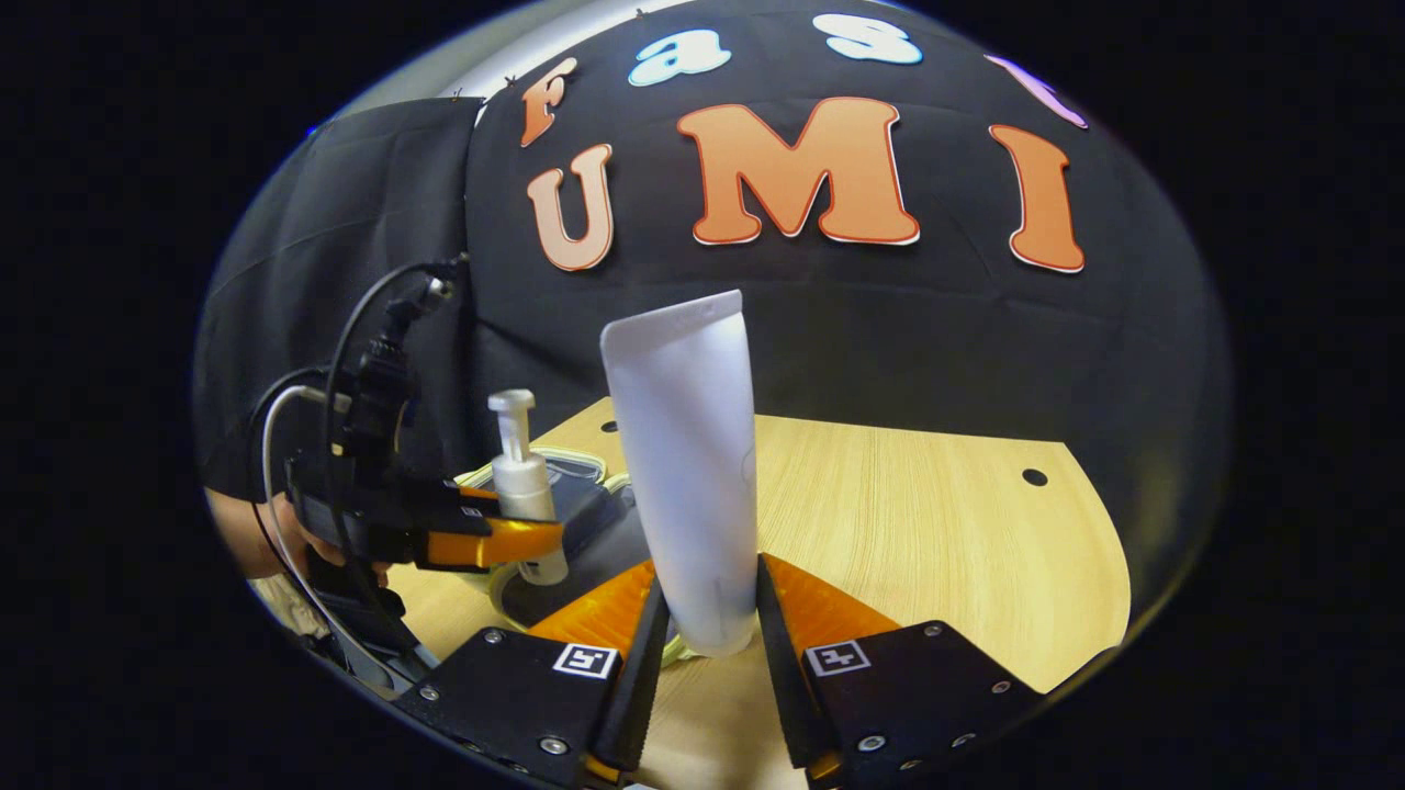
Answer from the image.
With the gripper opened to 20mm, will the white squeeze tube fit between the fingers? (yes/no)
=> no
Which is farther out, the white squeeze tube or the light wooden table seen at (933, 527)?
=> It's the light wooden table.
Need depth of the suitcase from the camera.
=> It's 396mm away.
